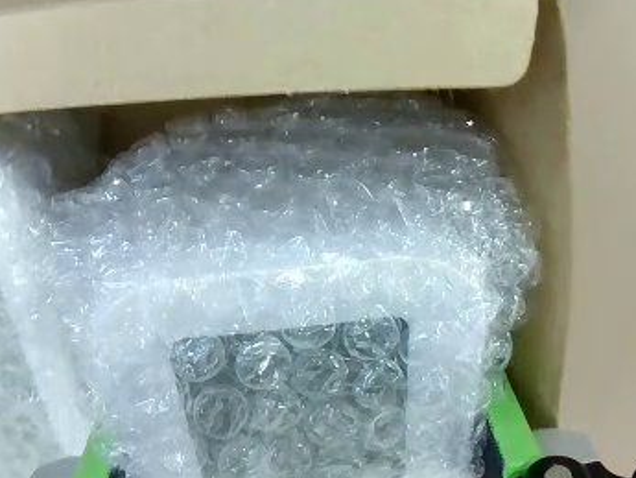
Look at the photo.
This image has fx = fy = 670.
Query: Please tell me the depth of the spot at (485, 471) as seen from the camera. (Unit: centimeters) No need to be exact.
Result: roughly 12 centimeters
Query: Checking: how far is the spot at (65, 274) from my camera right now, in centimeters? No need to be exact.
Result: roughly 10 centimeters
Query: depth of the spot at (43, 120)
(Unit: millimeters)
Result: roughly 148 millimeters
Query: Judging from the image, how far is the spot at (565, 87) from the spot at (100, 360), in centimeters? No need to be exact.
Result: roughly 8 centimeters
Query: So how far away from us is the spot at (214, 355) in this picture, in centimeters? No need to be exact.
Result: roughly 11 centimeters
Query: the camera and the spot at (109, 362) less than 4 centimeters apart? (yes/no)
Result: no
